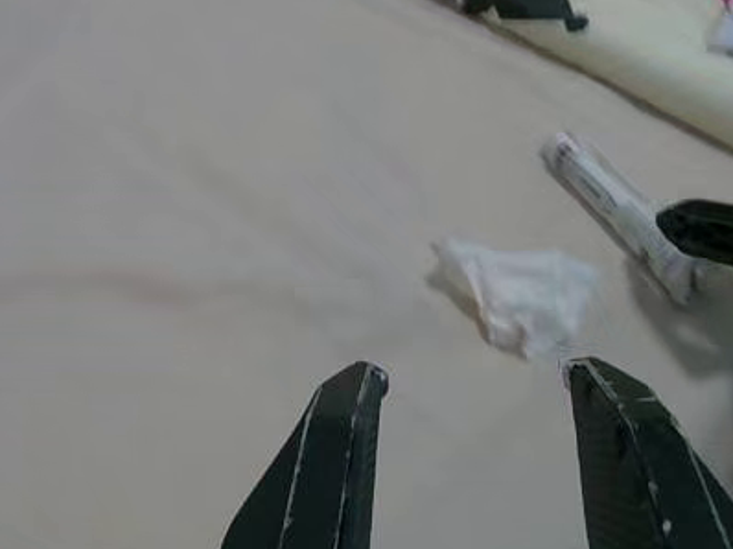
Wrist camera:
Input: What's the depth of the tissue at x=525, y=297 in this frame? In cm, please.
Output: 37.9
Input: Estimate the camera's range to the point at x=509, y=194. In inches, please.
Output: 17.9
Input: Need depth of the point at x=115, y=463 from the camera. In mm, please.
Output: 313
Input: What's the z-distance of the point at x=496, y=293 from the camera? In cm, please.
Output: 37.9
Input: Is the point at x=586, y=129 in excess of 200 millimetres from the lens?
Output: Yes.
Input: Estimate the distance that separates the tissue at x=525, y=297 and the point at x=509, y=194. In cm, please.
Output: 9.7
